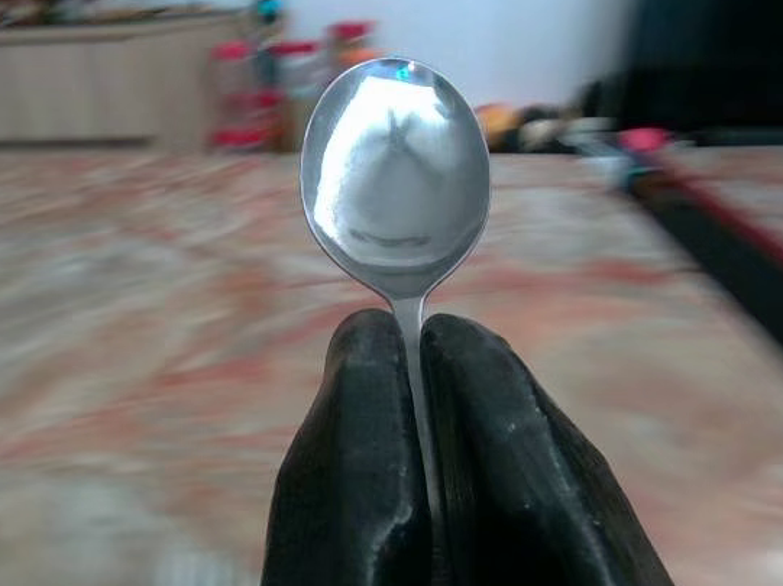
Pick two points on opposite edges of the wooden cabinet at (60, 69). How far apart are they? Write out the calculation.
True size ≈ 16.0 cm
Endpoints: (60, 28), (60, 143)
Size in the image = 143 − 28 = 115 px
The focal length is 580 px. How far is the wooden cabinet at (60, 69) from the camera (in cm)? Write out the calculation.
Distance from the camera = focal length × true size ÷ size in the image = 580 × 16.0 ÷ 115 = 80.7 cm
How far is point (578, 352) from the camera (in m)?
0.32
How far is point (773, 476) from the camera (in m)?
0.24
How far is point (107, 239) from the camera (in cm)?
51.4
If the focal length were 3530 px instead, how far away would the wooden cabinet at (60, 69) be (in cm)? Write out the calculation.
Distance from the camera = focal length × true size ÷ size in the image = 3530 × 16.0 ÷ 115 = 491.1 cm
